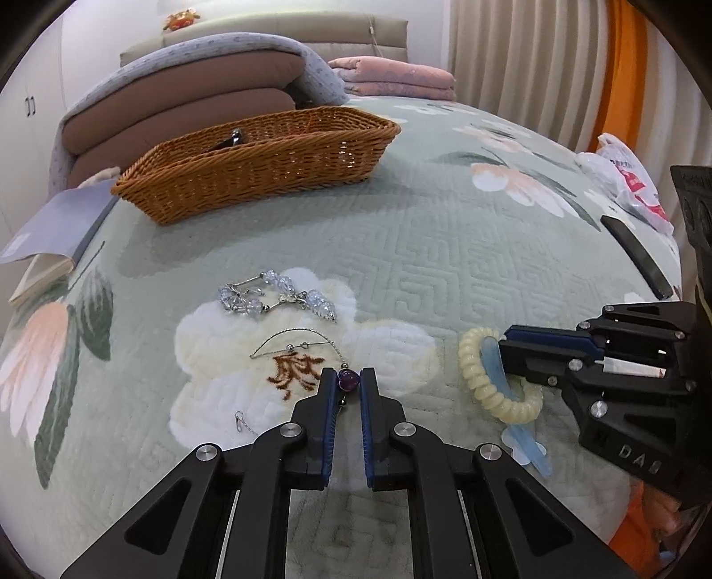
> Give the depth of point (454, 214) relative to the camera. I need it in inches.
Somewhere near 9 in.
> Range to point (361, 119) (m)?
Looks like 0.28 m.
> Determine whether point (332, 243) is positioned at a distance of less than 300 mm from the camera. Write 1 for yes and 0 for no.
1
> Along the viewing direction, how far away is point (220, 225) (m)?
0.21 m.
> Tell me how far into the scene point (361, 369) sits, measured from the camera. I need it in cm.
I'd estimate 13 cm.
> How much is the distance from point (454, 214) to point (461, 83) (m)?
About 2.23 m apart.
